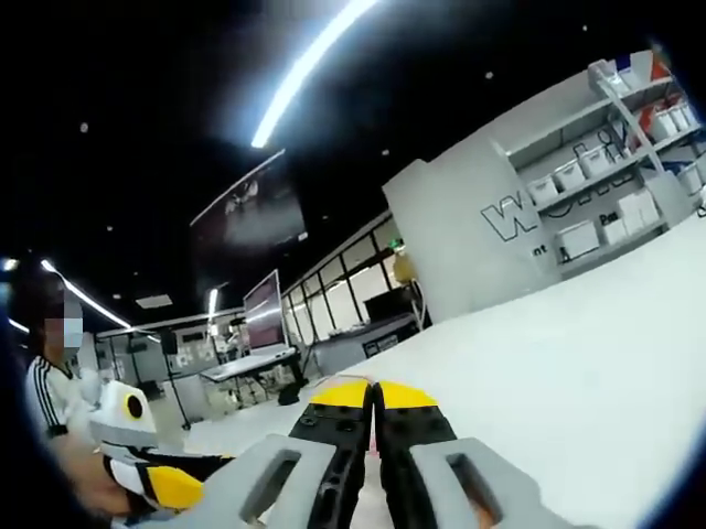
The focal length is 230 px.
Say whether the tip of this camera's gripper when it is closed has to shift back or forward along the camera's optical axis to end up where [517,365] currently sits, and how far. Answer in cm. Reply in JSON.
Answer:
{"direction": "forward", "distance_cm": 17.3}

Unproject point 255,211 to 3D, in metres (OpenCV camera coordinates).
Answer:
(-0.369, -0.213, 0.702)

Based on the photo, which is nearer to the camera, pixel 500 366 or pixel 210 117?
pixel 500 366

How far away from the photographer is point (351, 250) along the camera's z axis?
187.76 inches

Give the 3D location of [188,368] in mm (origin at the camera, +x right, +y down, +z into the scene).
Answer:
(-4444, 2360, 4244)

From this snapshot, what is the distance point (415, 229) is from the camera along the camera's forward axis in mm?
2939

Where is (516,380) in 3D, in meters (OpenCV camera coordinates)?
(0.214, 0.151, 0.256)

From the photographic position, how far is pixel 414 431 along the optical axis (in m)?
0.064

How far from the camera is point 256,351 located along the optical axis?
779 mm

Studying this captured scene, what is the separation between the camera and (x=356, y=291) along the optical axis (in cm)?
475.6

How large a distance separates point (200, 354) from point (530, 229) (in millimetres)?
7055

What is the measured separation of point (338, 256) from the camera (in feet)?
16.451

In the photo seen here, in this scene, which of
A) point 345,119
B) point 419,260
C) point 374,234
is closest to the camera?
point 345,119

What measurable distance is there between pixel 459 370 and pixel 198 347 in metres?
6.490

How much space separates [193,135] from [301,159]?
4.062ft

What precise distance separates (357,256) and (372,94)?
323.8 centimetres

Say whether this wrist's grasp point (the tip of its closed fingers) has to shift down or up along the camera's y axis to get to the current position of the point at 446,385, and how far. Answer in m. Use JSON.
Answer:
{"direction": "down", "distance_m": 0.140}

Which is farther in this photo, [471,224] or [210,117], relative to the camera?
[471,224]

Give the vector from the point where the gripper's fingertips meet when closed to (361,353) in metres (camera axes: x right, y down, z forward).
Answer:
(-0.055, 0.730, 2.116)

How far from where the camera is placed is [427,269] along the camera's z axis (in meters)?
2.867

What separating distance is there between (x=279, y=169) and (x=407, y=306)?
8.867 feet

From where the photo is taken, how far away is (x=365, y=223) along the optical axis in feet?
14.246

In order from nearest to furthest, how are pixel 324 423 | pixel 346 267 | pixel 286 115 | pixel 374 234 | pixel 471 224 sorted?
pixel 324 423 < pixel 286 115 < pixel 471 224 < pixel 374 234 < pixel 346 267

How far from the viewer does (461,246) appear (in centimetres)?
260.8

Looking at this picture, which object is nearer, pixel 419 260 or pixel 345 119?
pixel 345 119

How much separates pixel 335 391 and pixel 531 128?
10.288 ft

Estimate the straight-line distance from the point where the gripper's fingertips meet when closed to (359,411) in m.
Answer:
0.052
